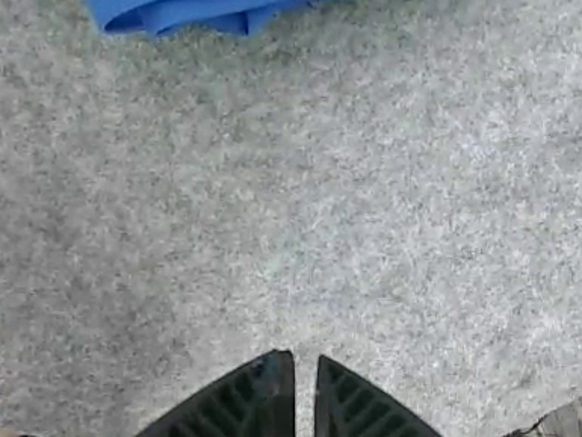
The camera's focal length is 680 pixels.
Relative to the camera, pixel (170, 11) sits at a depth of 195 millimeters.
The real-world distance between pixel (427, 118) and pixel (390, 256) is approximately 52 millimeters.
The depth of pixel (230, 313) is 250 millimeters.
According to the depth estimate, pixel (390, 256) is 253 millimeters from the camera.
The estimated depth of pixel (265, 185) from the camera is 243 millimeters.
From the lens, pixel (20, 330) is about 243 millimeters away.
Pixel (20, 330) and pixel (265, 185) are 99 millimeters apart.
